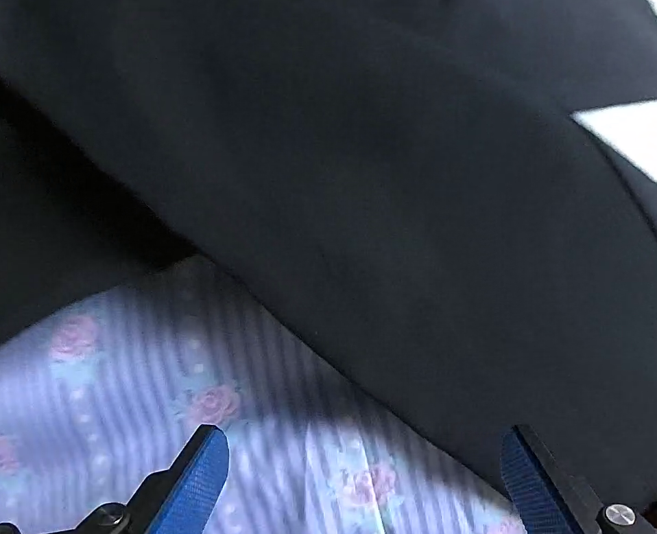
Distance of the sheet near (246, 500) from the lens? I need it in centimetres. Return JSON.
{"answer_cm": 11.9}

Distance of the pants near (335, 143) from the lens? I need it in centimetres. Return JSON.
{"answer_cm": 14.4}

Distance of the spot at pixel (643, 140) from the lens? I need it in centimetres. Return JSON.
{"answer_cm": 19.1}

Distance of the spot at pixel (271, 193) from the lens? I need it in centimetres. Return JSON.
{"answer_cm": 13.5}

